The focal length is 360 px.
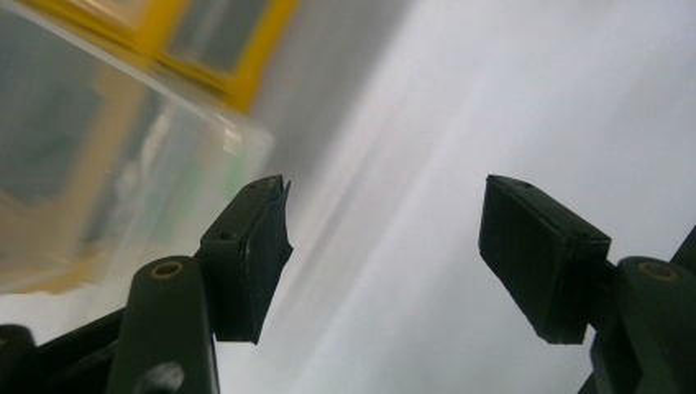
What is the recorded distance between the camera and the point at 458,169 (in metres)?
0.268

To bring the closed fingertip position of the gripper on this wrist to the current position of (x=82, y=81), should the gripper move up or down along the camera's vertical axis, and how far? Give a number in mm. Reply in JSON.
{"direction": "up", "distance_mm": 62}

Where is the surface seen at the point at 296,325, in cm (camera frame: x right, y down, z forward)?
(-4.3, 10.7, 29.7)

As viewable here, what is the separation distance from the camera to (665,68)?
0.789ft

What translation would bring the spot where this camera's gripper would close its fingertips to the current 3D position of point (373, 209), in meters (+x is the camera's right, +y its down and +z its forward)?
(0.010, 0.007, 0.169)

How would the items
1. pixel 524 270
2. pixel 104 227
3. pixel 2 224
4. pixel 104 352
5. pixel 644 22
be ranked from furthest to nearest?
pixel 644 22, pixel 104 227, pixel 2 224, pixel 524 270, pixel 104 352

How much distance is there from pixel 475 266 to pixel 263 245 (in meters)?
0.224

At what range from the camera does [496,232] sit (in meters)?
0.098

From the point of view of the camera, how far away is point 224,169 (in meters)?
0.297

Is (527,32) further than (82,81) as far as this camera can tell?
Yes

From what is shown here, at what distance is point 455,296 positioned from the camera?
10.84 inches

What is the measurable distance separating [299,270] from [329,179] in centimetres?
7.8

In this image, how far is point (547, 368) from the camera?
268 mm

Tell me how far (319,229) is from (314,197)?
2.6 cm

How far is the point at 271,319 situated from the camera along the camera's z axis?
0.984ft

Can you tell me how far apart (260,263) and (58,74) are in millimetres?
185

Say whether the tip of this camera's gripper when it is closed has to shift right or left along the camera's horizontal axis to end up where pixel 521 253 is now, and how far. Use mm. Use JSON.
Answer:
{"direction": "right", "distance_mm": 32}

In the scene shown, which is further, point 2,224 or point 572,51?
point 572,51

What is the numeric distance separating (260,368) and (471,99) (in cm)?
27.9

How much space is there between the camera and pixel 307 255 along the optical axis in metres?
0.292

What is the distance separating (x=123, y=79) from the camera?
0.178 m

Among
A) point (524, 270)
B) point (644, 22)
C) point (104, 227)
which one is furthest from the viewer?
point (644, 22)

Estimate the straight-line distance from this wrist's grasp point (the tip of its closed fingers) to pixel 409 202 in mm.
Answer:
169

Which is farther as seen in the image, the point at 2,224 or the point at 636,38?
the point at 636,38

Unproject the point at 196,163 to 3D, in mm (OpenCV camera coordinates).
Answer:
(-118, -26, 276)

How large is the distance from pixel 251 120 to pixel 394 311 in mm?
192

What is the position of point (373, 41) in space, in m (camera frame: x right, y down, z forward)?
(0.019, -0.119, 0.271)
